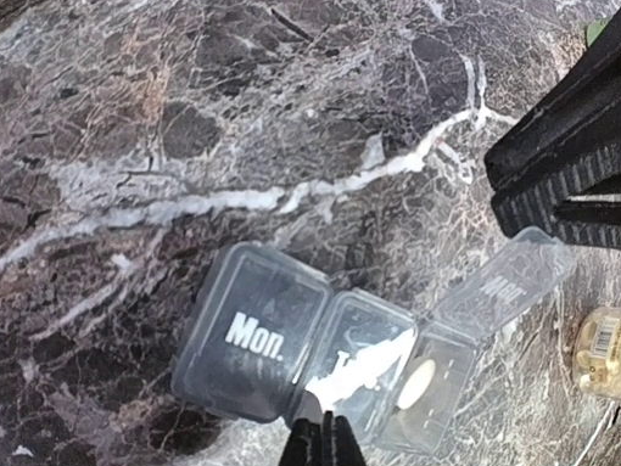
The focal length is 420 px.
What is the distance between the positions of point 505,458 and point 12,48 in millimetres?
245

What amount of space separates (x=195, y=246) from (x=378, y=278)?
0.192ft

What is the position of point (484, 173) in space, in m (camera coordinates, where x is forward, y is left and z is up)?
(0.155, -0.069, 0.023)

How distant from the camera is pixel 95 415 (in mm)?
95

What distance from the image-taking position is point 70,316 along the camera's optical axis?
0.094m

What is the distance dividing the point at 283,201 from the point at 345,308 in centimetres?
3.7

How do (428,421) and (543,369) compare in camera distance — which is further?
(543,369)

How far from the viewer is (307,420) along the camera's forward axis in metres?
0.088

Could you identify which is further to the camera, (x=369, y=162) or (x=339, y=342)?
(x=369, y=162)

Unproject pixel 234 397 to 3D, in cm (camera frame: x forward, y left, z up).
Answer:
(8.9, 1.7, -3.7)

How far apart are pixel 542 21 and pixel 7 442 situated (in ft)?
0.955

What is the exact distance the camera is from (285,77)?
12.1 centimetres

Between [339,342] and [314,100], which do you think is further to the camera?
[314,100]

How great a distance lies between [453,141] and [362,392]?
9.7 cm

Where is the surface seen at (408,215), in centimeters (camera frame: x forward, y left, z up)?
(13.9, -3.3, 0.6)

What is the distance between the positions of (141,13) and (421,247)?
0.117 m

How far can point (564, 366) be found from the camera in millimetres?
182

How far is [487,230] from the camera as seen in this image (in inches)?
6.11

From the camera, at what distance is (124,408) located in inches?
3.89

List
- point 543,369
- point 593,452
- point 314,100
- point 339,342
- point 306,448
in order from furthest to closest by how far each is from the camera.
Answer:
point 593,452 > point 543,369 > point 314,100 > point 339,342 > point 306,448

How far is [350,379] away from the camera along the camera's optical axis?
0.100m

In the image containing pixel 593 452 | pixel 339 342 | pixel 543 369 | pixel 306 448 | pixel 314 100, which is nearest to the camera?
pixel 306 448

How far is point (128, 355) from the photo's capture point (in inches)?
3.94
